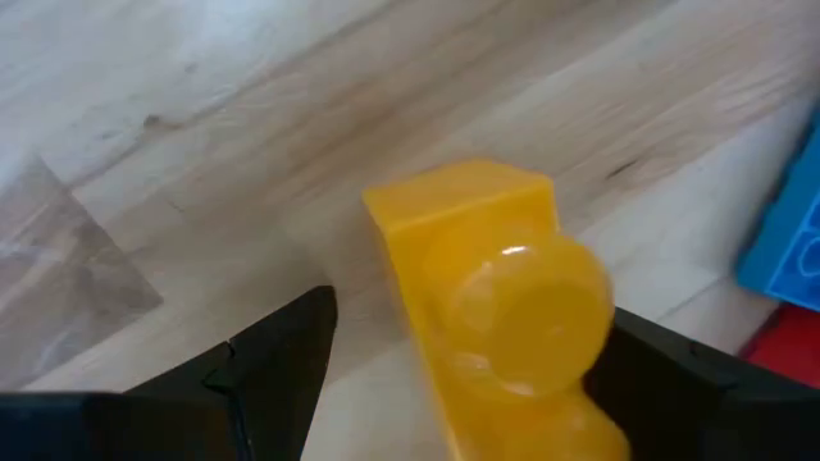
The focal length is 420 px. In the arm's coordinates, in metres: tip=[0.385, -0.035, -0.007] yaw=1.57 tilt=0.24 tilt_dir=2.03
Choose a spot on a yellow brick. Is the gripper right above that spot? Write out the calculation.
Yellow brick: pixel (493, 301)
Going straight down, the gripper lands at: (450, 306)
Error right in the picture ≈ -0.008 m, after correcting for the viewing angle (in raw pixels, the point is right of the landing spot)
Error up in the picture ≈ 0.020 m
Picture right, in the arm's axes = (cos(yaw), sin(yaw)) = (cos(1.57), sin(1.57)) = (0.001, 1.000)
Picture up, in the arm's axes = (-sin(yaw), cos(yaw)) = (-1.000, 0.001)
Move = error right * picture right + error up * picture up = -0.008 * (0.001, 1.000) + 0.020 * (-1.000, 0.001) = (-0.020, -0.008) m
New position = tip + move = (0.385, -0.035) + (-0.020, -0.008) = (0.365, -0.043) m
Distance to move = sqrt((-0.020)^2 + (-0.008)^2) = 0.022 m
Lined up (within 0.02 m)? 0.022 >= 0.02, so no
